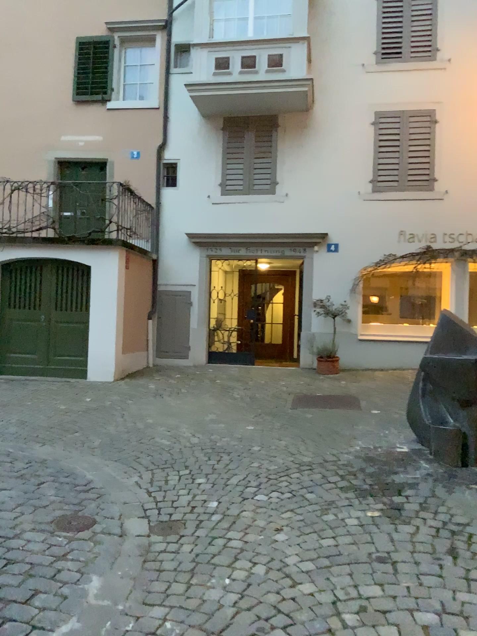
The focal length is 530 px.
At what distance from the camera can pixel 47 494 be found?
371cm

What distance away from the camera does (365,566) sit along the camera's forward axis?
2.63 m

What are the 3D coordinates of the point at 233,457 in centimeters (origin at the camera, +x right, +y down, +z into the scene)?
(-3, 126, 455)

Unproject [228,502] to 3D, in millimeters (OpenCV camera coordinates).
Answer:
(-61, 1294, 3582)

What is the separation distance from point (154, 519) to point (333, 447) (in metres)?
1.87

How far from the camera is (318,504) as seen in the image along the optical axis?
3.43 metres

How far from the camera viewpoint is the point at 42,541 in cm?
296

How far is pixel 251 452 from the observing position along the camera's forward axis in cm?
466

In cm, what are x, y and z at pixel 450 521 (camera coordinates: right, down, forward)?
(124, 124, 310)

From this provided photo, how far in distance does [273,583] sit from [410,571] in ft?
2.21

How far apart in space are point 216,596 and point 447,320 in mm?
3216

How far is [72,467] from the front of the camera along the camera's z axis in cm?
432

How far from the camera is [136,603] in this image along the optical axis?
7.90 feet

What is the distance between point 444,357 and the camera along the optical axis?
13.7 feet

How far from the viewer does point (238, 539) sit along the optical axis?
3016 millimetres
